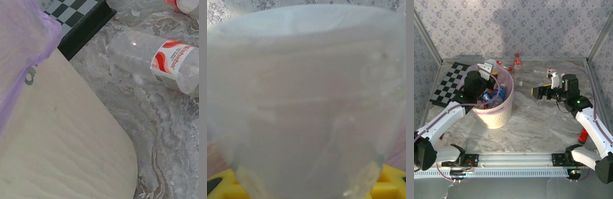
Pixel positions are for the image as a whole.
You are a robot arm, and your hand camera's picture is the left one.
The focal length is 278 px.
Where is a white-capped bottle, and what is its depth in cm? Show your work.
Position in the image: (188, 69)
Opposite edges: (169, 86), (186, 44)
Apparent span = sqrt((186 - 169)**2 + (86 - 44)**2) = 45 px
Physical span ~ 6.4 cm
Distance from the camera = focal length * physical span / apparent span = 278 * 6.4 / 45 = 39.5 cm
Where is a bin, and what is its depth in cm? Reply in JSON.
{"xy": [32, 172], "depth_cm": 22.1}
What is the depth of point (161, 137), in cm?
39.8
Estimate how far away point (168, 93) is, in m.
0.433
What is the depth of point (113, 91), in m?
0.495
